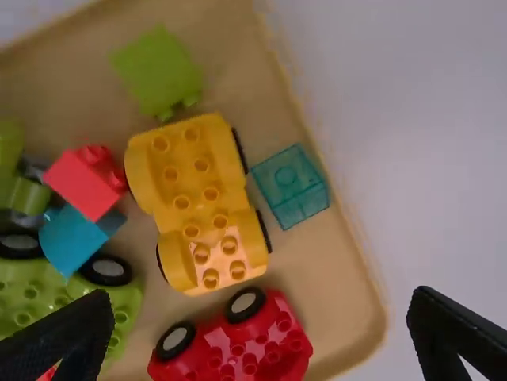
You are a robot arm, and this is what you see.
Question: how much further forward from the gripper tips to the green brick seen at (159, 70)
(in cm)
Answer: 9.6 centimetres

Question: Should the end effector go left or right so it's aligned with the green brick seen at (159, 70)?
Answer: Left

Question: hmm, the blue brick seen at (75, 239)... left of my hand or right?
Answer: Left

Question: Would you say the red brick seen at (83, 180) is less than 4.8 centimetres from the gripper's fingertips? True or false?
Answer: False

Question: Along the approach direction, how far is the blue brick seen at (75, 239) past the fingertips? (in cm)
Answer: 5.7 centimetres

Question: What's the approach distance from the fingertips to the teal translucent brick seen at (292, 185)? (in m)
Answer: 0.096 metres

